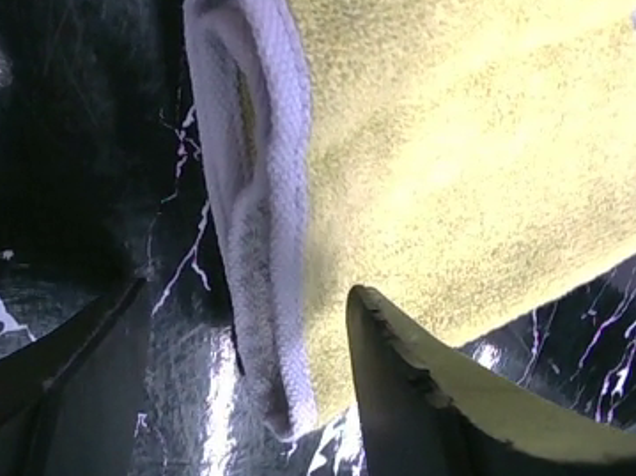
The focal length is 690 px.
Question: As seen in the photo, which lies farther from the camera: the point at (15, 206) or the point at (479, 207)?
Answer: The point at (479, 207).

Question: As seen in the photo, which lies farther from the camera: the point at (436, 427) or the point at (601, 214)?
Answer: The point at (601, 214).

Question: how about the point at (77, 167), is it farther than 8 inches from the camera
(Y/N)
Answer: N.

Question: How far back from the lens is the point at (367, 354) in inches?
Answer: 5.2 inches.

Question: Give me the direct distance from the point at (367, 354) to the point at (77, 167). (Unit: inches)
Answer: 2.6 inches.

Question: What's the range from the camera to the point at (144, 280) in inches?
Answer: 5.9 inches.

